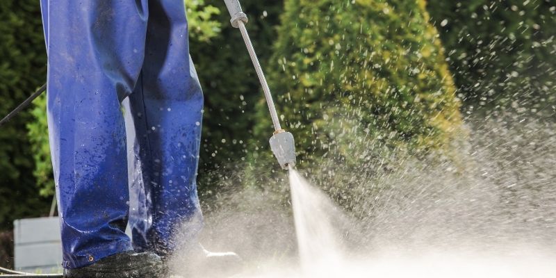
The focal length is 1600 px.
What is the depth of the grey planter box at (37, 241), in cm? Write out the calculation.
Edges: (38, 217), (38, 272)
Actual span ≈ 26.5 cm
Span in pixels = 272 − 217 = 55 px
Distance = focal length × actual span / span in pixels = 1600 × 26.5 / 55 = 770.9 cm
